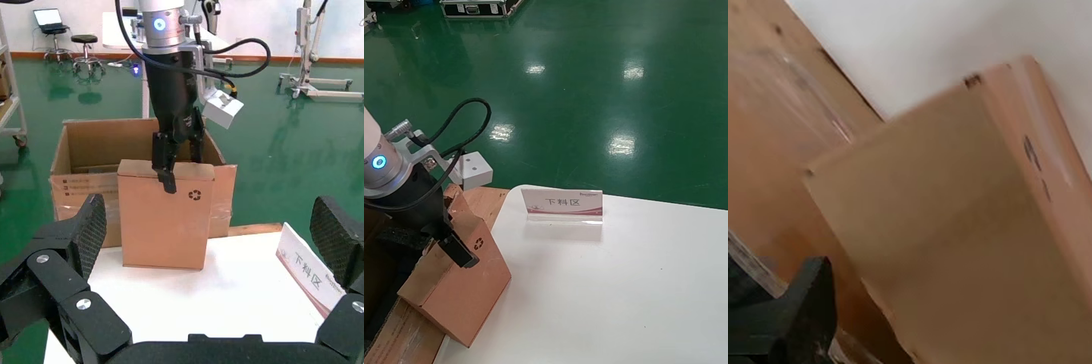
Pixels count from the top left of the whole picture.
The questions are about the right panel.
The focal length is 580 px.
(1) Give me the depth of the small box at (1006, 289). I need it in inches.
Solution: 6.0
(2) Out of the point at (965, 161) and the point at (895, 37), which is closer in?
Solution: point at (965, 161)
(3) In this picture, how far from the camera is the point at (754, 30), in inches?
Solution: 17.1
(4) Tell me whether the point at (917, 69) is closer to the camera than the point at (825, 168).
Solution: No.
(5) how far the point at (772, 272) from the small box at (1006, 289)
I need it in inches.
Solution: 4.0
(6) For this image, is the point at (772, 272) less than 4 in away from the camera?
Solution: No.
